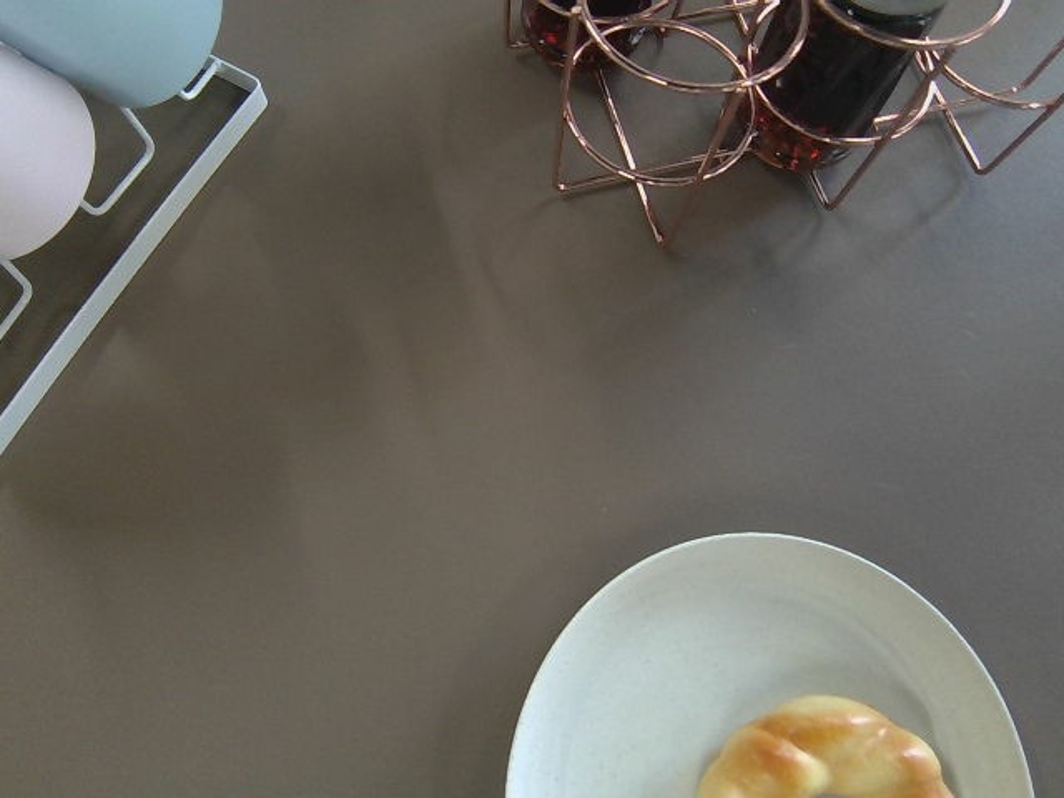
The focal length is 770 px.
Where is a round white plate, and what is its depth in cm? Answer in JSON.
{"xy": [725, 627], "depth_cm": 32.6}
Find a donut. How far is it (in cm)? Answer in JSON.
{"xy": [822, 743], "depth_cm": 29.0}
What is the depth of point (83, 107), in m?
0.28
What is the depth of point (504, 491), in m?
0.34
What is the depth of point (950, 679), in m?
0.31
